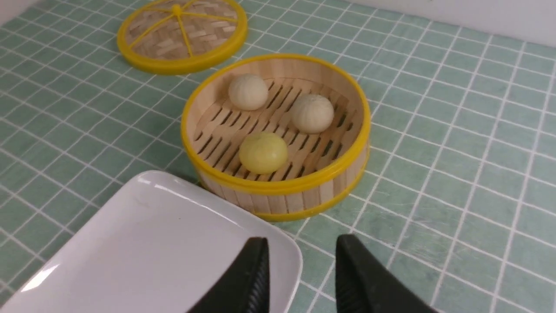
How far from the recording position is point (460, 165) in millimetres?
471

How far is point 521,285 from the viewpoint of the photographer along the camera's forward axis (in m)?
0.375

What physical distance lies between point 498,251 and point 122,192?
410mm

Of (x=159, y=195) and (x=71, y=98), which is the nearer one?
(x=159, y=195)

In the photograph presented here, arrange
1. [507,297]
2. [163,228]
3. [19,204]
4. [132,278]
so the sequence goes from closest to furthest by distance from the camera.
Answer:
[507,297] < [132,278] < [163,228] < [19,204]

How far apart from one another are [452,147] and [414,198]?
96 millimetres

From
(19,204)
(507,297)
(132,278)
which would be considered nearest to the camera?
(507,297)

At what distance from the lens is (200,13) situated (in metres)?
0.682

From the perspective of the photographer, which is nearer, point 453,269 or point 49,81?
point 453,269

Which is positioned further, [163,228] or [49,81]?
[49,81]

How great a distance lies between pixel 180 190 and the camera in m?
0.458

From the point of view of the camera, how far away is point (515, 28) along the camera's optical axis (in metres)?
0.608

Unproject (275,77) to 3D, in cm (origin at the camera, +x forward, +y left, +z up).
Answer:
(54.8, 1.5, 12.0)

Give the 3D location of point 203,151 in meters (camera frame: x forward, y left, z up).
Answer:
(0.481, 0.102, 0.015)

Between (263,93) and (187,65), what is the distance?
178 millimetres

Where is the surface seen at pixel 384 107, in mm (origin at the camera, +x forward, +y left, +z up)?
(545, -135, 78)

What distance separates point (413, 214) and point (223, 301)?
387 mm

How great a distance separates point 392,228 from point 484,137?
182mm

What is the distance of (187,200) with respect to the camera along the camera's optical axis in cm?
45.6

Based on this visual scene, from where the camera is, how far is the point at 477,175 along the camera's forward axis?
461 mm

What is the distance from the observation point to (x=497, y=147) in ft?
1.589

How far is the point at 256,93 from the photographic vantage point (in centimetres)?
49.7

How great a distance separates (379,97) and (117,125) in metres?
0.374
